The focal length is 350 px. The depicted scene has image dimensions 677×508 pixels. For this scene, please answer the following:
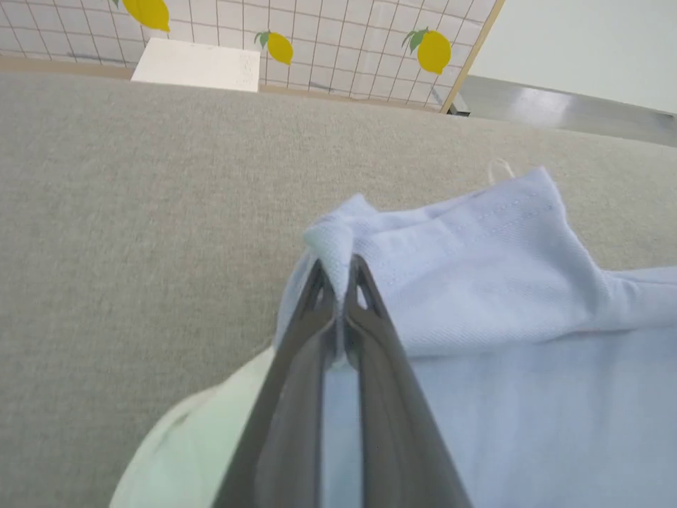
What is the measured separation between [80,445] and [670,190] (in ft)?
1.65

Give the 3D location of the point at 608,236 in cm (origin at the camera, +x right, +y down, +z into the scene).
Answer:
(20.9, -1.4, 26.7)

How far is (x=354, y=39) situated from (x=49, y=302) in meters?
0.75

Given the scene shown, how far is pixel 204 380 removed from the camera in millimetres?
151

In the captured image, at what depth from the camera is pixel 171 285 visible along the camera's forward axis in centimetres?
17.1

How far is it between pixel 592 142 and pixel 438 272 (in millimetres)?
334

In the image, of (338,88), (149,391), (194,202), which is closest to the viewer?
(149,391)

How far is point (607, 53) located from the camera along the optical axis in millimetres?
970

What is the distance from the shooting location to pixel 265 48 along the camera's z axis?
0.70 m

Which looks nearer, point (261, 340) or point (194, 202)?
point (261, 340)

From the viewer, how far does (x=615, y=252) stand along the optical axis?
25.8 centimetres

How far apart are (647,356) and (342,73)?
755 millimetres

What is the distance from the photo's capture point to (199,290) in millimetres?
172

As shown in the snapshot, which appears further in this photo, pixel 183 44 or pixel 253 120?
pixel 183 44

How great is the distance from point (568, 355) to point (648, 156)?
33.4 centimetres

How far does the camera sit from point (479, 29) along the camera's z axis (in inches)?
28.04

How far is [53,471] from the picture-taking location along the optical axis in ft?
0.41

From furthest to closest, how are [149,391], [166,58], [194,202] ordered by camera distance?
[166,58] → [194,202] → [149,391]

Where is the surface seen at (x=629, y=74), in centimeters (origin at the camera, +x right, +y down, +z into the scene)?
(91.1, -56.2, 104.0)

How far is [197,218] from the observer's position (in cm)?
19.5

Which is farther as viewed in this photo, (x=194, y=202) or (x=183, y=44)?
(x=183, y=44)

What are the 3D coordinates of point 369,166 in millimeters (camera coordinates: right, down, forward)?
(22, -65, 252)

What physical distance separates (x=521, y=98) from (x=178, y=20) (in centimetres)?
101.7
